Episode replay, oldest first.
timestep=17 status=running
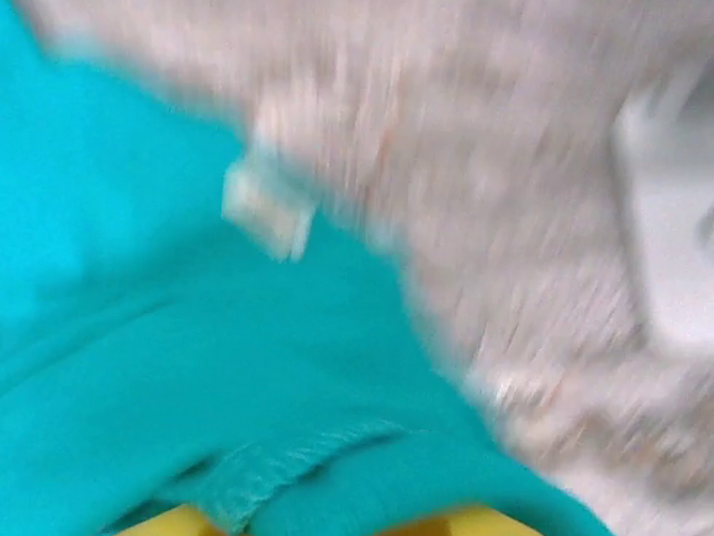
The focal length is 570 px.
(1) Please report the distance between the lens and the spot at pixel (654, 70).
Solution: Roughly 270 millimeters
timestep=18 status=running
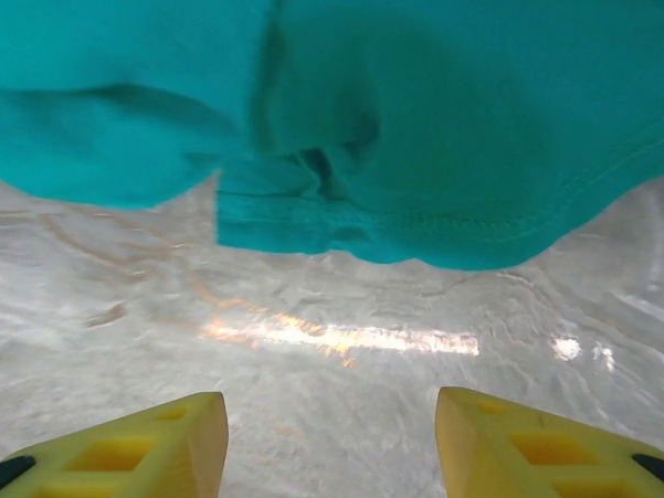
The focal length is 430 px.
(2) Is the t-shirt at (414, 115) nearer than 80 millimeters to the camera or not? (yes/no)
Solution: No
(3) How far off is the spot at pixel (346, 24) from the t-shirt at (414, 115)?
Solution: Roughly 32 millimeters
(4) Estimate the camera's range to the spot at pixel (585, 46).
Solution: Roughly 111 millimeters
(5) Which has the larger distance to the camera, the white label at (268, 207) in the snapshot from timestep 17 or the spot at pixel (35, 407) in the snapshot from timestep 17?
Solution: The white label at (268, 207) in the snapshot from timestep 17
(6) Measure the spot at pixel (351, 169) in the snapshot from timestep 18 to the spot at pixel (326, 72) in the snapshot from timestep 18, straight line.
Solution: Roughly 30 millimeters
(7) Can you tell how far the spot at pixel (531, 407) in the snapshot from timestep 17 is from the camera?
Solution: Roughly 236 millimeters
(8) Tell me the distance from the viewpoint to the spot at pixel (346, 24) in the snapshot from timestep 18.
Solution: Roughly 121 millimeters
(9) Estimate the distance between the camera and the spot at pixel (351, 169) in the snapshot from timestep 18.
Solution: Roughly 135 millimeters
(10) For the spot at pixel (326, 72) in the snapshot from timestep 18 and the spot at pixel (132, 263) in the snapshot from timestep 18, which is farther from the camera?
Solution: The spot at pixel (132, 263) in the snapshot from timestep 18
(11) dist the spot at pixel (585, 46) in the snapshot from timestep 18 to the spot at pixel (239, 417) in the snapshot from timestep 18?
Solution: Roughly 176 millimeters
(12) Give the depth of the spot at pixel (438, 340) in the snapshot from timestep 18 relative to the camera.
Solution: Roughly 149 millimeters
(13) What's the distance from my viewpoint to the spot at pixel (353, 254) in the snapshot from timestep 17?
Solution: Roughly 250 millimeters
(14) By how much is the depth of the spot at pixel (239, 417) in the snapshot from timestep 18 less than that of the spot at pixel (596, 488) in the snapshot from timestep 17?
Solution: 48 millimeters
